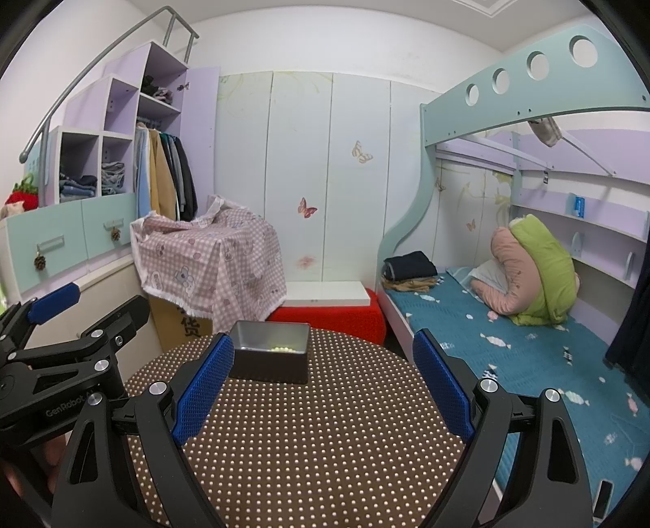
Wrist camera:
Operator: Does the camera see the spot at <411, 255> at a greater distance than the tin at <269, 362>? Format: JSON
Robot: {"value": true}
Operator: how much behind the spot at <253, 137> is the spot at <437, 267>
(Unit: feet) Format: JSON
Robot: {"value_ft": 1.1}
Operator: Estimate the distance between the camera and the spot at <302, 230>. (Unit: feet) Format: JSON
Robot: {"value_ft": 5.4}
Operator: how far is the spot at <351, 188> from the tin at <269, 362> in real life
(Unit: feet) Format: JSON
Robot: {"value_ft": 4.6}
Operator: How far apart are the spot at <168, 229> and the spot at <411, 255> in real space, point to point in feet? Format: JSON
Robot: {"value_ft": 4.7}
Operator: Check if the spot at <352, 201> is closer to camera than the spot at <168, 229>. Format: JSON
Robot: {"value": false}
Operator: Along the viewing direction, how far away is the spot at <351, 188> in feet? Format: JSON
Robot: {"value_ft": 5.2}
